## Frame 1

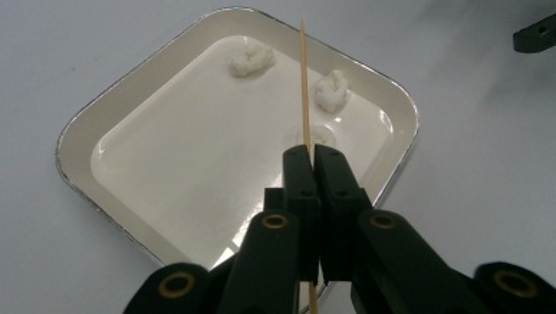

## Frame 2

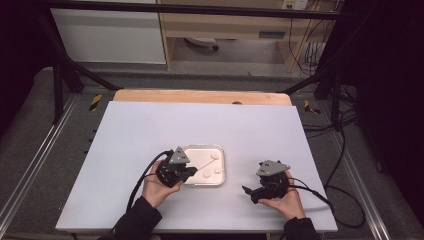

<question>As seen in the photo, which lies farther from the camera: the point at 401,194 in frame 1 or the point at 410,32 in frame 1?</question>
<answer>The point at 410,32 in frame 1 is the farther one.</answer>
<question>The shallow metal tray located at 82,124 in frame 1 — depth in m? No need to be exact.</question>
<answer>0.16 m from the camera.</answer>
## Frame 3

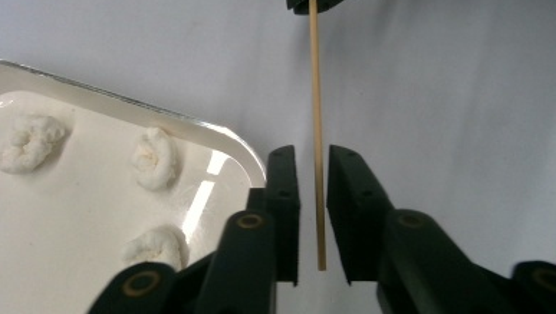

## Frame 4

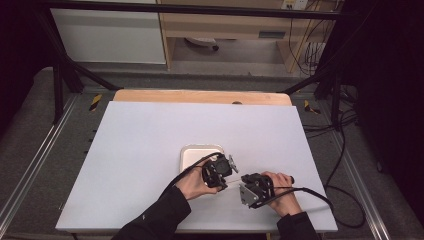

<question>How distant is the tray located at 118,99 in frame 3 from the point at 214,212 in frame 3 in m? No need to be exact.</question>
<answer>~0.06 m</answer>
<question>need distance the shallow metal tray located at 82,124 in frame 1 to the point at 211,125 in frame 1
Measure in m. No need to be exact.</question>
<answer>About 0.07 m apart.</answer>
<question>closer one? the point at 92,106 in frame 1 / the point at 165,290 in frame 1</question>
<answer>The point at 165,290 in frame 1.</answer>
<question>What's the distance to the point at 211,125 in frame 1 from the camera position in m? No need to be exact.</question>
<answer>I'd estimate 0.18 m.</answer>
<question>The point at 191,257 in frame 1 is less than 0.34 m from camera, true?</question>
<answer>yes</answer>
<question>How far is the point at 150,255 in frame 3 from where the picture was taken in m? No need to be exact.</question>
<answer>0.13 m, roughly.</answer>
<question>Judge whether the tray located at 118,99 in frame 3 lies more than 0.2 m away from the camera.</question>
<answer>no</answer>
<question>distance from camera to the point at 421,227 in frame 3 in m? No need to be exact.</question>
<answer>Maybe 0.06 m.</answer>
